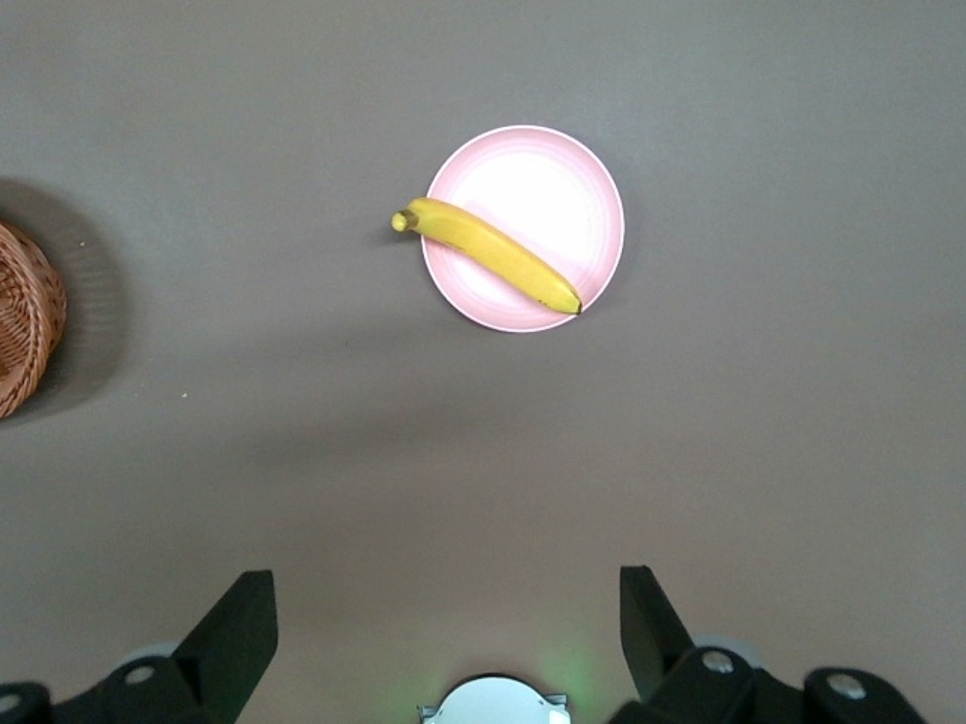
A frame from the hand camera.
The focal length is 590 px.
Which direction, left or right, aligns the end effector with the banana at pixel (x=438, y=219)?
Left
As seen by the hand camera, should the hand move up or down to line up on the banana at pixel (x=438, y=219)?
Up
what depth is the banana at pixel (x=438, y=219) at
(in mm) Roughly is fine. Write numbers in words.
Five hundred twenty-five millimetres
